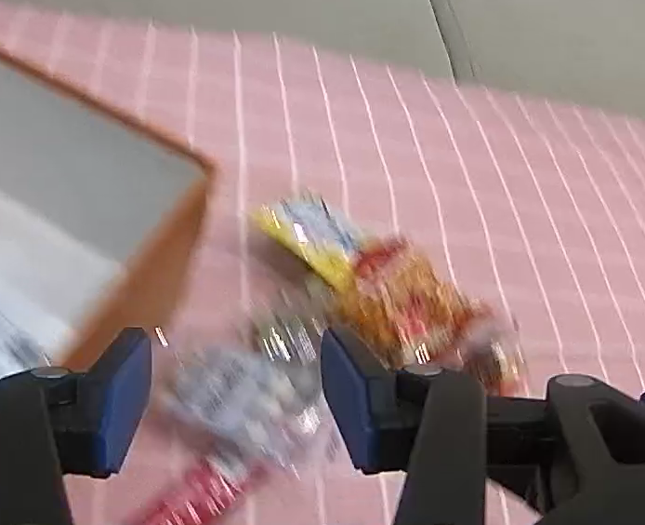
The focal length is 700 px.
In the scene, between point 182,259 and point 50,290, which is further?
point 50,290

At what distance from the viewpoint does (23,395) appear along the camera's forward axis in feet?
0.307

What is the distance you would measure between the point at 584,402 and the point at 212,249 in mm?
367

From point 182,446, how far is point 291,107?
1.014 ft

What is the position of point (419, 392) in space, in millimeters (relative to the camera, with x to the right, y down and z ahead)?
(16, 21, 109)

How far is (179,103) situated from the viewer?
1.710 feet

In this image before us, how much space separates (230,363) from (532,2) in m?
0.713

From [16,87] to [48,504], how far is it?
0.332m

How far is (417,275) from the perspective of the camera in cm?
42.9

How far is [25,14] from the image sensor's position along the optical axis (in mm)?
537

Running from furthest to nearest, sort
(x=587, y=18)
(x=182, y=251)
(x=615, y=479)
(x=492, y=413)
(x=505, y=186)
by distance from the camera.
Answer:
(x=587, y=18) > (x=505, y=186) > (x=182, y=251) > (x=492, y=413) > (x=615, y=479)

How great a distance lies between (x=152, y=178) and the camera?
34.9cm

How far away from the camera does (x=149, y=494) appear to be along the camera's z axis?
1.094 ft

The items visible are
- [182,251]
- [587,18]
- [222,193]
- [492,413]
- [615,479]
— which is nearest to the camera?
[615,479]

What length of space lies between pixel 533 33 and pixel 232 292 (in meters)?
0.583

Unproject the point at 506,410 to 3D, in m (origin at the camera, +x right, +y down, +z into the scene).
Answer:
(0.028, 0.023, 0.103)

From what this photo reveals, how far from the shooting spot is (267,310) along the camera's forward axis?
1.379ft

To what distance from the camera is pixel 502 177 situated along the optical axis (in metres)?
0.595

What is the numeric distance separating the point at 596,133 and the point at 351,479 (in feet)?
1.648

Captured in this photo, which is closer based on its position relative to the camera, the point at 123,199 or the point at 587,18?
the point at 123,199

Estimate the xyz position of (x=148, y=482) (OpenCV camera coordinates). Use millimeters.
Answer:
(-86, 115, 337)

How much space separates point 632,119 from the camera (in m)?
0.766

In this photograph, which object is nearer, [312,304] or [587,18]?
[312,304]
